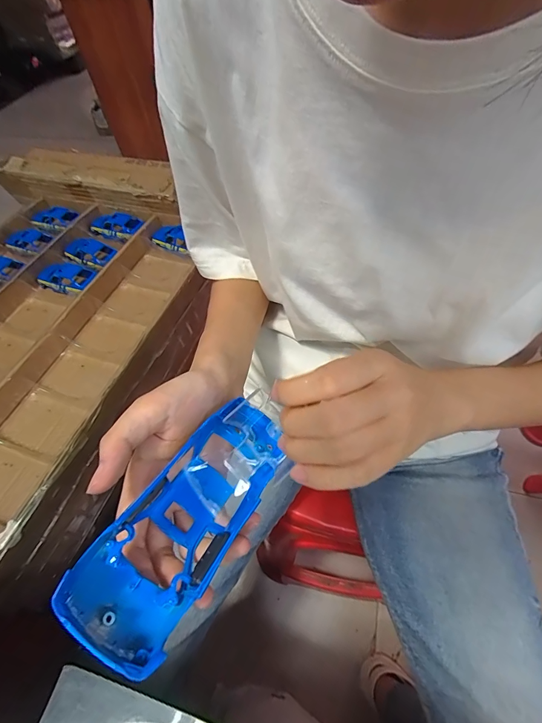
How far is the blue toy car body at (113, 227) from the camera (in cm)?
71.6
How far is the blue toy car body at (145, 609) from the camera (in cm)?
19.6
